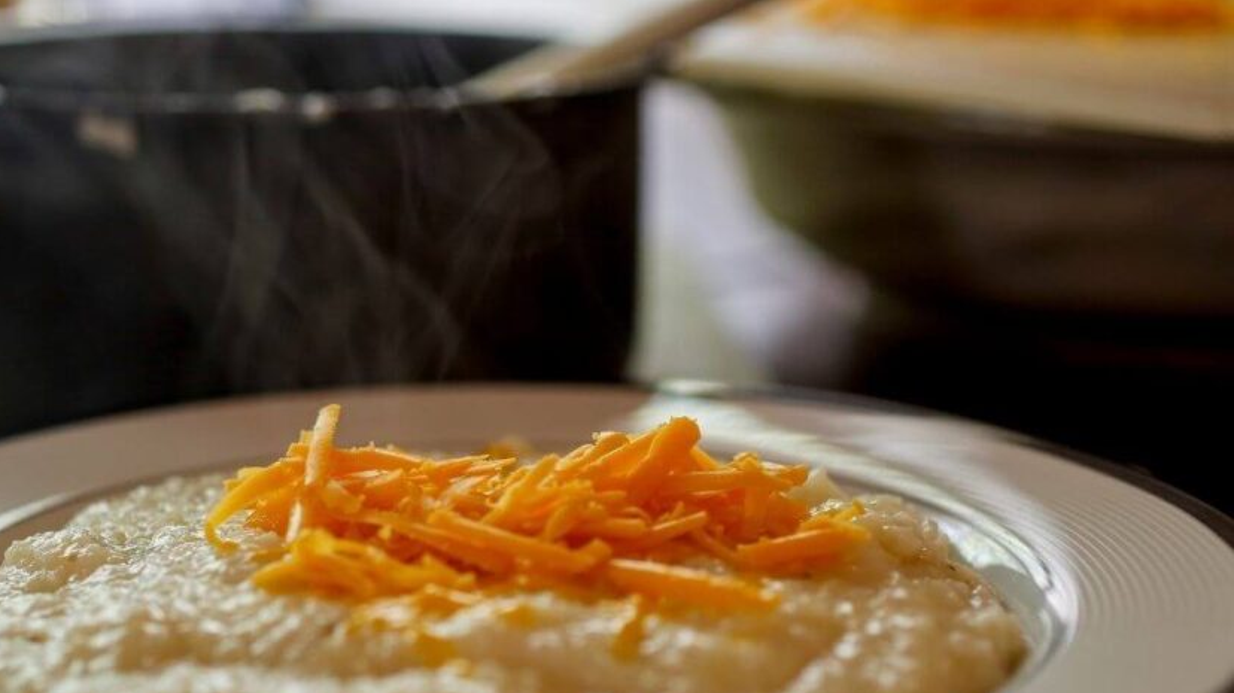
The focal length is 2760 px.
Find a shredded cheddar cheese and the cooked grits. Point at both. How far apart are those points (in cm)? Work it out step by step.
Shredded cheddar cheese: at (531, 528), depth ≈ 42.3 cm
Cooked grits: at (480, 675), depth ≈ 39.1 cm
Gap across the image ≈ 2.1 cm
Depth gap = 42.3 - 39.1 = 3.2 cm
Total distance = √(gap across the image² + depth gap²) = √(2.1² + 3.2²) = 3.8 cm
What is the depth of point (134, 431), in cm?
49.9
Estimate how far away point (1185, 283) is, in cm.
58.8
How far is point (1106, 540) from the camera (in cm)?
43.6
